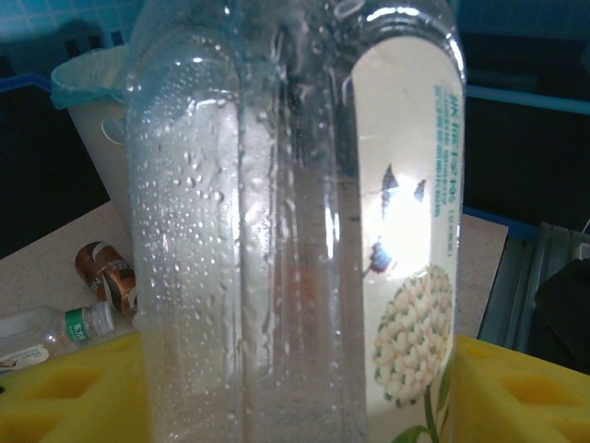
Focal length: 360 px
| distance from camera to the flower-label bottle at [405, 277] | 0.061 meters. |
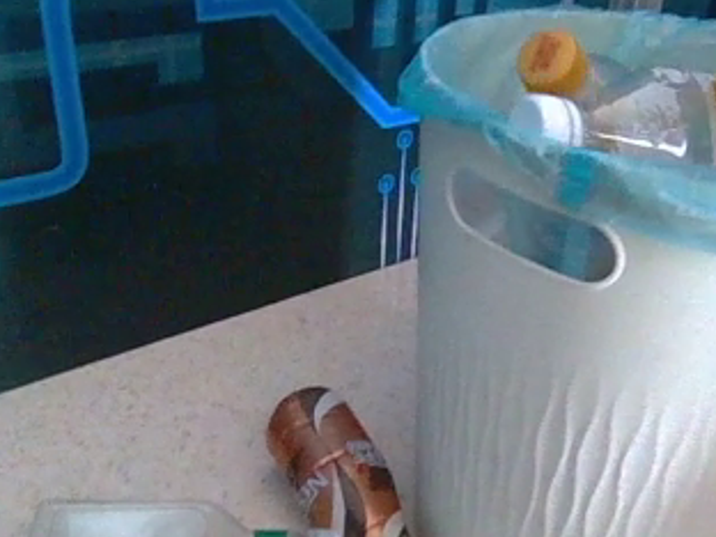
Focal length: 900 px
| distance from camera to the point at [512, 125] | 0.349 meters. |
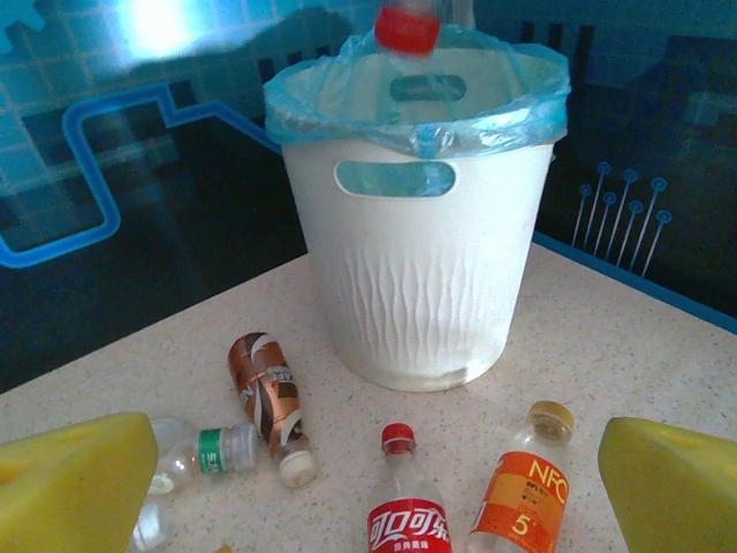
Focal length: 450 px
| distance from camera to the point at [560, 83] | 0.346 meters. |
